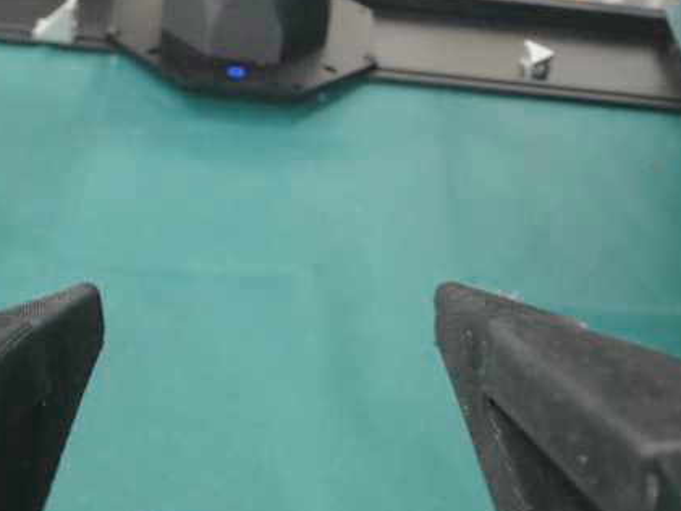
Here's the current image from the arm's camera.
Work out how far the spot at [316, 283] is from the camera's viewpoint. 0.59m.
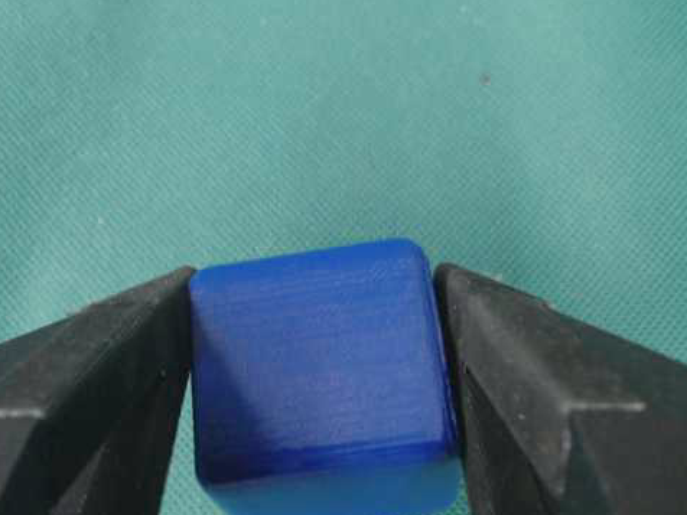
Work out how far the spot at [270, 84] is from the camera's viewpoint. 0.23m.
